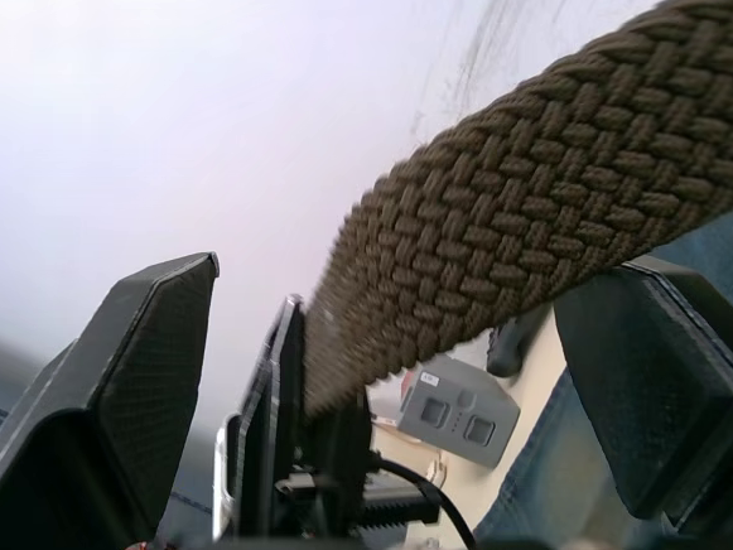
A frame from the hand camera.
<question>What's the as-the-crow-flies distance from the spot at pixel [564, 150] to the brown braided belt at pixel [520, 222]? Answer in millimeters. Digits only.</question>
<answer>10</answer>
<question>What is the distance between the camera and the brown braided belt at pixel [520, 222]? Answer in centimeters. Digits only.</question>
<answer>6.6</answer>
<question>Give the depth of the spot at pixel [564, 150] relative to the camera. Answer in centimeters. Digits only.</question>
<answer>6.3</answer>
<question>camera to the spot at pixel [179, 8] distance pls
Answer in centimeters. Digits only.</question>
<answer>66.5</answer>
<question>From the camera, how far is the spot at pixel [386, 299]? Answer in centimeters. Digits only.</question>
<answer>8.0</answer>
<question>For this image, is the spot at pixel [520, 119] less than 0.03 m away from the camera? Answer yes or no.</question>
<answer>No.</answer>
